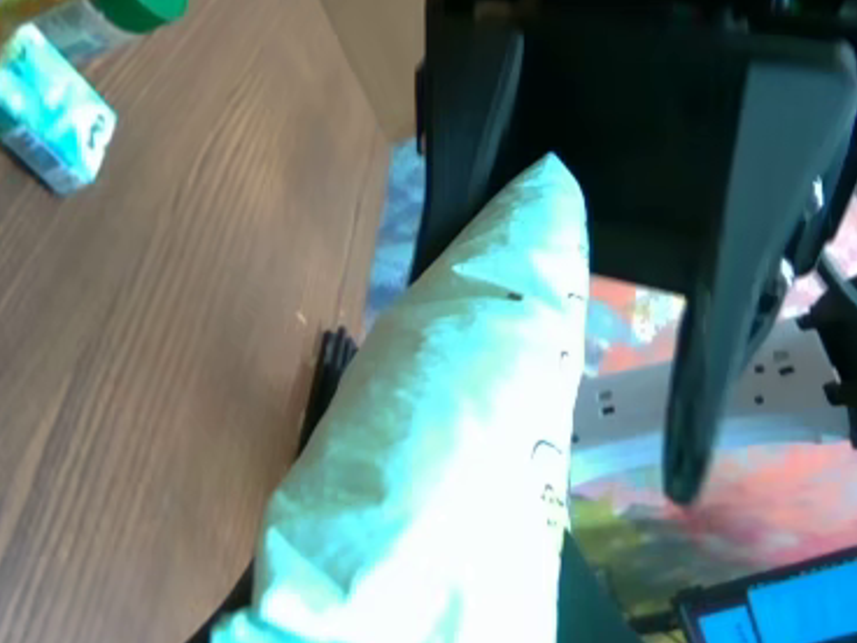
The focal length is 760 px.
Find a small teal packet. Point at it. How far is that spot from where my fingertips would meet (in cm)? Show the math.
Where the fingertips would meet: pixel (405, 500), depth ~ 9.5 cm
Small teal packet: pixel (22, 89), depth ~ 35.5 cm
Forward = object depth - fingertip depth = 35.5 - 9.5 = 26.0 cm
Right of the fingertips ~ -18.4 cm
Down from the fingertips ~ -10.1 cm
Total distance = sqrt(forward**2 + right**2 + down**2) = sqrt(26.0**2 + (-18.4)**2 + (-10.1)**2) = 33.4 cm
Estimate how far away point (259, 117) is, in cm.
65.7
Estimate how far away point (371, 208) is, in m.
0.866
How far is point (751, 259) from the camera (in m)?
0.123
